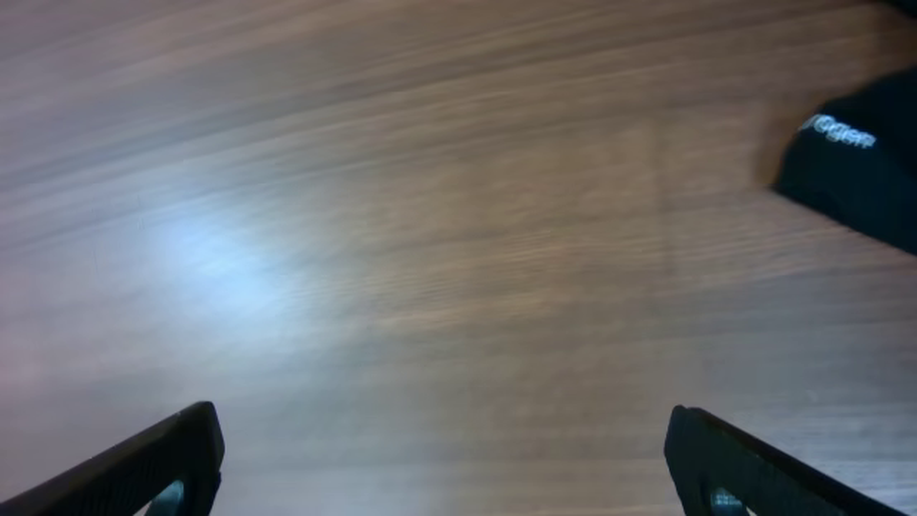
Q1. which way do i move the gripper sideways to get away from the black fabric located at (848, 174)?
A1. left

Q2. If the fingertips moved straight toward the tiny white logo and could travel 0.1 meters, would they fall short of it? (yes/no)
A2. yes

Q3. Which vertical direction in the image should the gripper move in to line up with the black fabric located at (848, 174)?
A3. up

